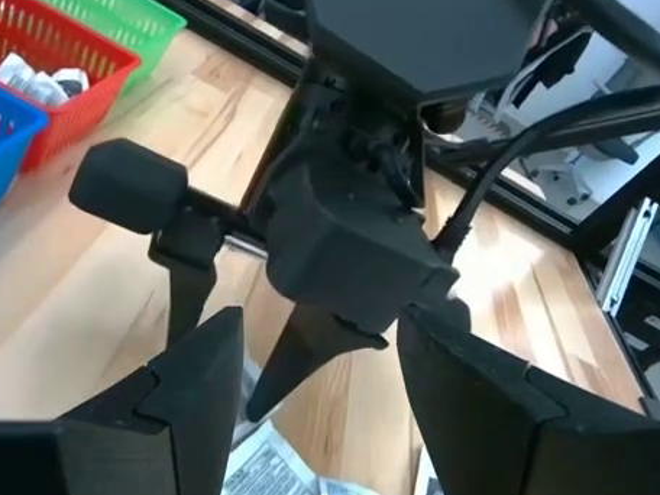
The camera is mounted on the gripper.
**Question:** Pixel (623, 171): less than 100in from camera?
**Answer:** no

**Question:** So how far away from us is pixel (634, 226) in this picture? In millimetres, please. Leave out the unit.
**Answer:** 611

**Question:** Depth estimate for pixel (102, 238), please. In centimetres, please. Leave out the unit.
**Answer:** 26.8

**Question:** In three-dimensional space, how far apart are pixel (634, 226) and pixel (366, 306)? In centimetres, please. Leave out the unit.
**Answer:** 57.4

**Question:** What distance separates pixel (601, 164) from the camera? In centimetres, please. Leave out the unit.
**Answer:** 374.6

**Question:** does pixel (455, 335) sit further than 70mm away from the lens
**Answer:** yes

